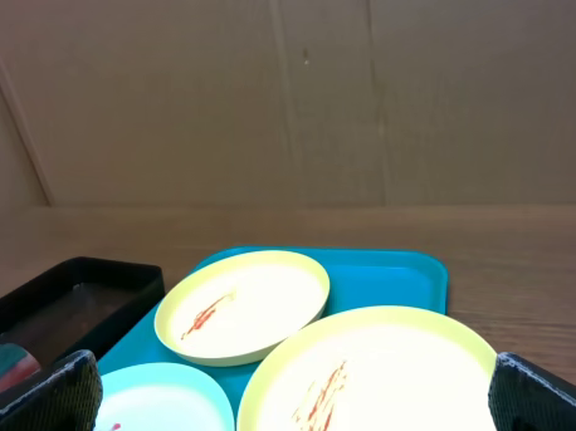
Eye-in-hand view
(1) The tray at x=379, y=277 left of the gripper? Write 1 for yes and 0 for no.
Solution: 0
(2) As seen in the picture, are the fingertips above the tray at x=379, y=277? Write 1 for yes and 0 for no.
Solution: 0.
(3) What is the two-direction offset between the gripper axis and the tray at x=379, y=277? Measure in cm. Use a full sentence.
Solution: It's 9.2 centimeters to the right and 16.7 centimeters down in the gripper's frame.
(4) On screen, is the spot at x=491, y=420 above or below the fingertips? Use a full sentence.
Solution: In the image, the spot at x=491, y=420 is below the fingertips.
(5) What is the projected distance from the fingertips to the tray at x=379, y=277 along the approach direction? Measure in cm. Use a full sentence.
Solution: The forward distance from the fingertips along the approach axis to the tray at x=379, y=277 is 31.3 centimeters.
